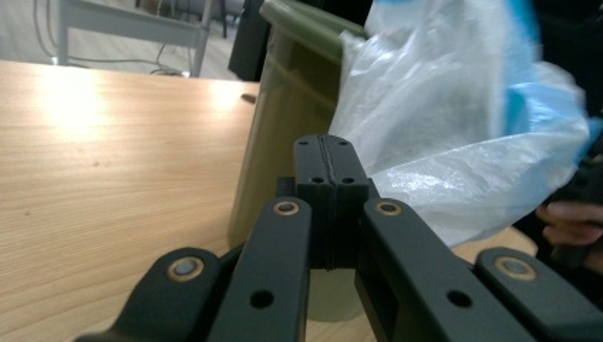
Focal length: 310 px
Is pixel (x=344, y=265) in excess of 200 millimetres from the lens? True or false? False.
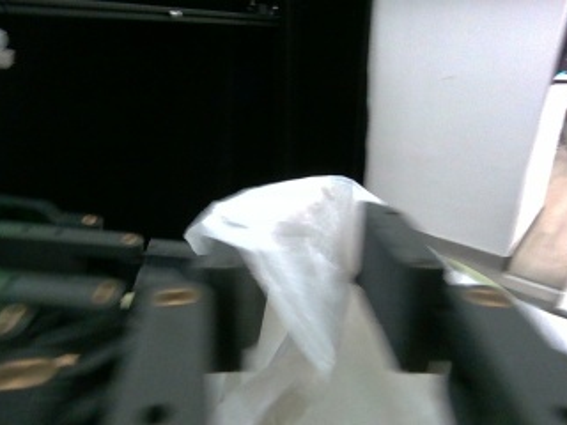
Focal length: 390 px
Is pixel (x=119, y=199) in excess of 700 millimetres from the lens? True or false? True.
